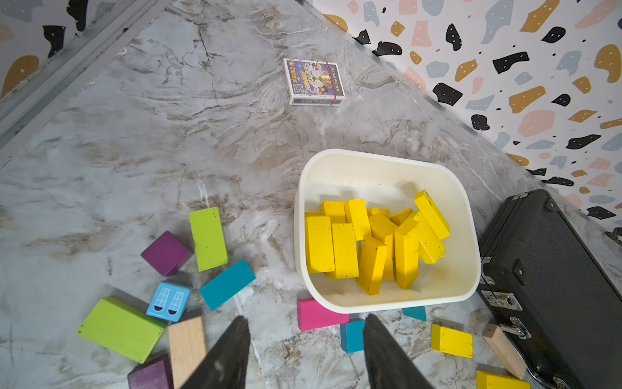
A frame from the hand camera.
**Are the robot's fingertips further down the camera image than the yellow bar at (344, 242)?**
Yes

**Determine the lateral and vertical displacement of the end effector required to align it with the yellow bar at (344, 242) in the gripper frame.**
Right: 4.3 centimeters, down: 6.6 centimeters

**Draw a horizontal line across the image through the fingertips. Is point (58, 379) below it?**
Yes

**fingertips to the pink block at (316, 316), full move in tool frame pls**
Right: 1.0 centimeters, down: 13.1 centimeters, forward: 10.4 centimeters

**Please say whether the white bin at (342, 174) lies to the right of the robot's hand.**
Yes

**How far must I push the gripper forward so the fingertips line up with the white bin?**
~21.5 centimeters

